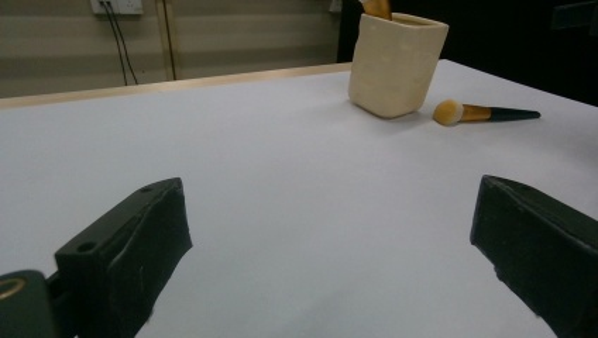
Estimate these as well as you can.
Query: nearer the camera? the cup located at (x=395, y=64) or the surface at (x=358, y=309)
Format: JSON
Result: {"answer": "surface at (x=358, y=309)"}
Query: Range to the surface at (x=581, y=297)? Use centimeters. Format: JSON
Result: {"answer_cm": 6}
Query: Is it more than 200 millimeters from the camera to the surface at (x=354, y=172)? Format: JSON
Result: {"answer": true}
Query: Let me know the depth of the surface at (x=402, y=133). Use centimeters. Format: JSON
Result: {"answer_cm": 35}
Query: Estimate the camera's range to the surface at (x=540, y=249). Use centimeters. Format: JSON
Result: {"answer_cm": 7}
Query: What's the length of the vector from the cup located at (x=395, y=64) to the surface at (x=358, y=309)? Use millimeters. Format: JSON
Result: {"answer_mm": 267}
